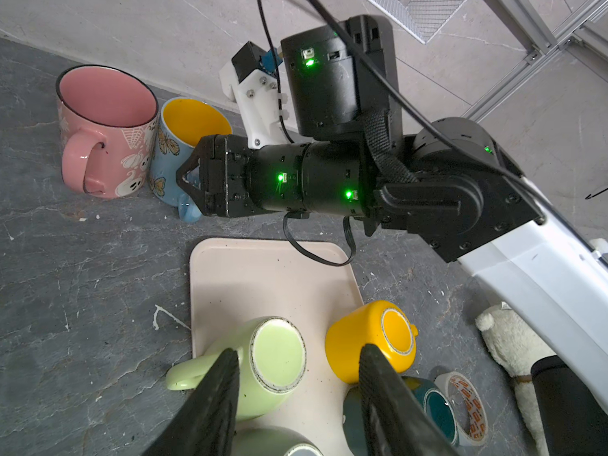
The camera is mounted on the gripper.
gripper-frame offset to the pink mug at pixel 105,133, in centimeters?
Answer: left by 18.5, up by 3.1, forward by 20.6
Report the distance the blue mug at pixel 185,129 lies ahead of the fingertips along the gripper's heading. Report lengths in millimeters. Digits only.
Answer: 311
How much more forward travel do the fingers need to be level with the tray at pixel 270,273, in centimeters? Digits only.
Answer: 25.8
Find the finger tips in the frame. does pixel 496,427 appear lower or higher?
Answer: lower
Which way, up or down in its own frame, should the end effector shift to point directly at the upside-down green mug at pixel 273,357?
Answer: down
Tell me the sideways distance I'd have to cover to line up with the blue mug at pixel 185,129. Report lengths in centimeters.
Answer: left by 14.9
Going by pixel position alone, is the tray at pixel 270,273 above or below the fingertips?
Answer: above
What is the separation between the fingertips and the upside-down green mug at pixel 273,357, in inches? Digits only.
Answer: 6.3
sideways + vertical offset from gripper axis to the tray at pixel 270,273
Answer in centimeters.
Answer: left by 4.1, down by 17.1
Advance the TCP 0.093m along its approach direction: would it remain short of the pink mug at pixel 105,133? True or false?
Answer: true
